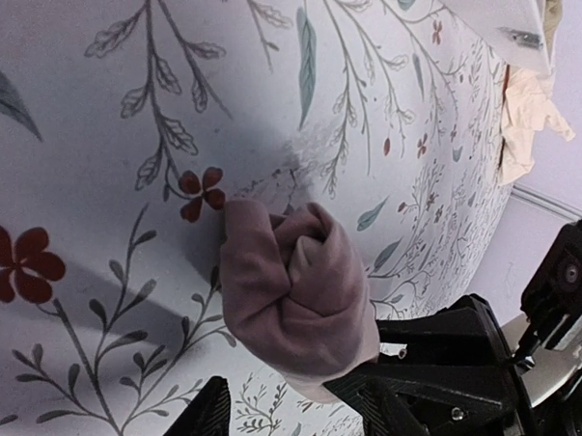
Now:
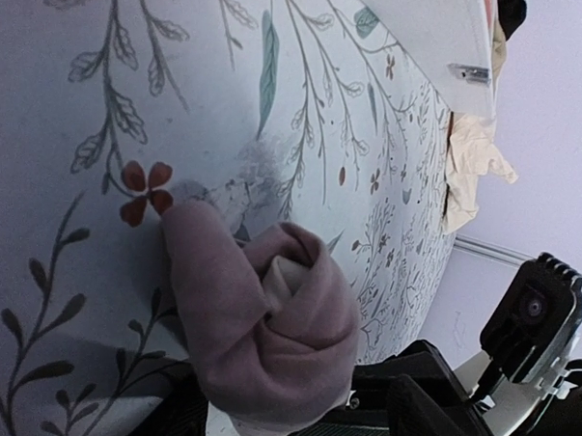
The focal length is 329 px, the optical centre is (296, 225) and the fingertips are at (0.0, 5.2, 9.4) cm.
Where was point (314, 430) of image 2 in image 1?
[345, 380]
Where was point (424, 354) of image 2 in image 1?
[467, 310]
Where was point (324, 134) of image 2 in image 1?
[367, 111]
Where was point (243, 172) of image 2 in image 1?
[288, 160]
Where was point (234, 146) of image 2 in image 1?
[277, 140]
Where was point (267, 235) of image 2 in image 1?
[295, 218]
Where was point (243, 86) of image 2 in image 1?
[283, 85]
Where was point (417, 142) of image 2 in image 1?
[469, 100]
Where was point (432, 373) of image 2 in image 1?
[472, 331]
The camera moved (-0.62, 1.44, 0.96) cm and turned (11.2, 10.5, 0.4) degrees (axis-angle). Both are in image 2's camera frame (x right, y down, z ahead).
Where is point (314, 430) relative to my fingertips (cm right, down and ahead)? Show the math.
In image 1: (345, 380)
Lens distortion: too large to triangulate
Estimated depth ≈ 10.3 cm
Right of the camera ≈ 0.6 cm
Down from the camera ≈ 7.4 cm
From the fingertips = (right, down, depth) − fingertips = (0.6, 7.4, 10.3) − (0.0, 5.2, 9.4) = (0.6, 2.2, 0.9) cm
Between the fingers? no
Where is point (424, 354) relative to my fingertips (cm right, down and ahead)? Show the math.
In image 1: (467, 310)
Lens distortion: too large to triangulate
Estimated depth ≈ 14.9 cm
Right of the camera ≈ 6.4 cm
Down from the camera ≈ 6.5 cm
From the fingertips = (right, down, depth) − fingertips = (6.4, 6.5, 14.9) − (0.0, 5.2, 9.4) = (6.4, 1.3, 5.5) cm
Between the fingers? no
